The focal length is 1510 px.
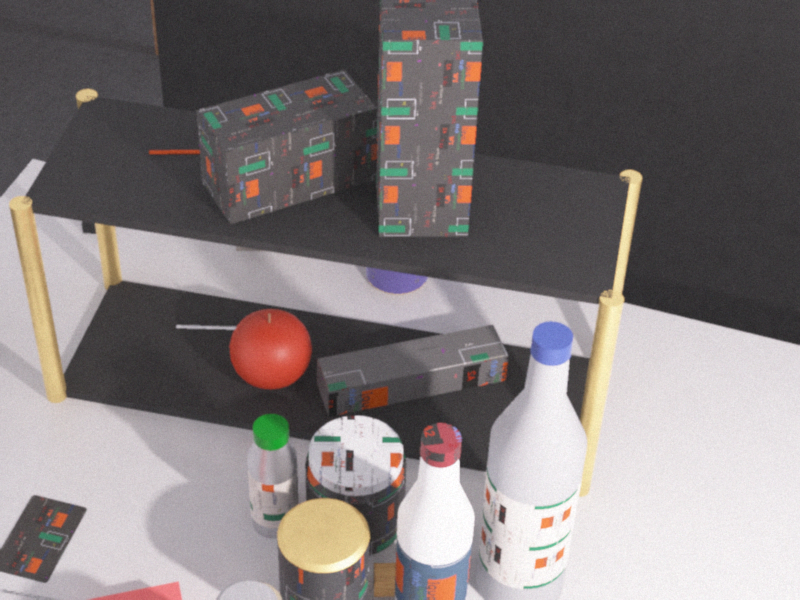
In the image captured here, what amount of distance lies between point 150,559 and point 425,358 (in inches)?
12.64

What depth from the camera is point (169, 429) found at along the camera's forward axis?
1.432 meters

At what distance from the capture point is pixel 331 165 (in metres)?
1.291

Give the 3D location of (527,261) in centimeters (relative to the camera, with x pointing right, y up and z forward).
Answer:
(10.6, 3.2, 125.6)

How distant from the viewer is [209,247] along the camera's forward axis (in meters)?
1.621

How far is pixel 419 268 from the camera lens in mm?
1248

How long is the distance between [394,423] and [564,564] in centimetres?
24.1

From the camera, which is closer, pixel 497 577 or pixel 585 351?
pixel 497 577

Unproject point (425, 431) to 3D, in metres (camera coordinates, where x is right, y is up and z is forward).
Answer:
(0.019, -0.098, 1.132)

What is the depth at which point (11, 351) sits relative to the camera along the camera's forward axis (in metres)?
1.501

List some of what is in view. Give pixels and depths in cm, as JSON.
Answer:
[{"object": "jar", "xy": [360, 473], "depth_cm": 127.1}, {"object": "box", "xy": [287, 145], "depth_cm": 125.3}]

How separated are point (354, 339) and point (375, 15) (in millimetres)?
523

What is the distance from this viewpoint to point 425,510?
1.159 meters

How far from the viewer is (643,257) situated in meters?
1.976

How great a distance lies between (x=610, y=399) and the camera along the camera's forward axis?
4.841 ft

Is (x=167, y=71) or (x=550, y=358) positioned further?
(x=167, y=71)

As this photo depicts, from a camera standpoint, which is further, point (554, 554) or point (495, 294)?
point (495, 294)

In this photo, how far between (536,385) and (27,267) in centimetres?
48.4
